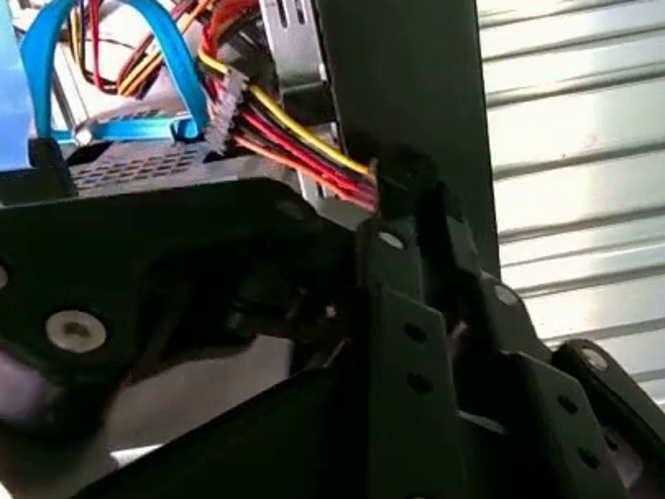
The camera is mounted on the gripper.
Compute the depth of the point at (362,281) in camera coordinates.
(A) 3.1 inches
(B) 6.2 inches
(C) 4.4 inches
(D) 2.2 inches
C
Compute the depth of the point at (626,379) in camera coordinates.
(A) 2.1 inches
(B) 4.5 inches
B
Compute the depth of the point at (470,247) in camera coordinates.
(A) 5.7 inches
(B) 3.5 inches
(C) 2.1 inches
A
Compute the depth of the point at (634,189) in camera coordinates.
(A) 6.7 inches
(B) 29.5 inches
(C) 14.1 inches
C
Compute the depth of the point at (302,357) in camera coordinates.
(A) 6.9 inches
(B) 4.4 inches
B
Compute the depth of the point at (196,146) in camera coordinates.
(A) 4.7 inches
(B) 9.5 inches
B
